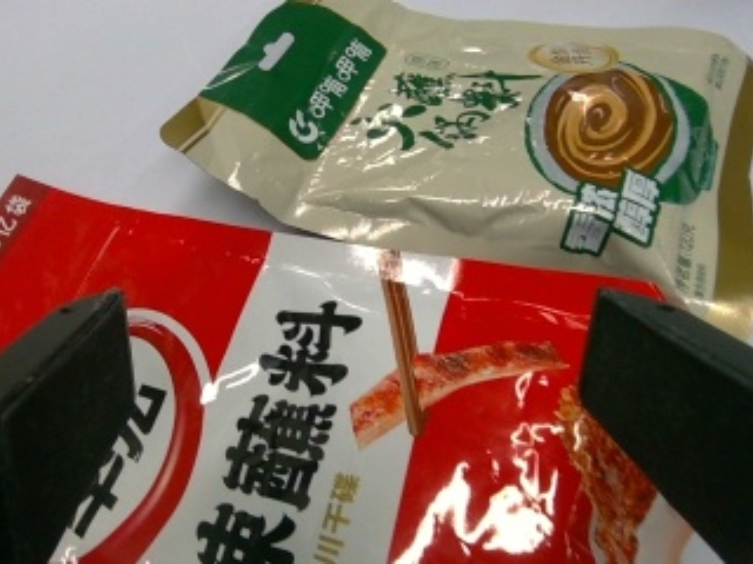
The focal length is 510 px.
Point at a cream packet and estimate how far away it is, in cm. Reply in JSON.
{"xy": [507, 142], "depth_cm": 15.8}
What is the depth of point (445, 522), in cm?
10.6
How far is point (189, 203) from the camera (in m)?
0.19
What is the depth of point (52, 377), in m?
0.07
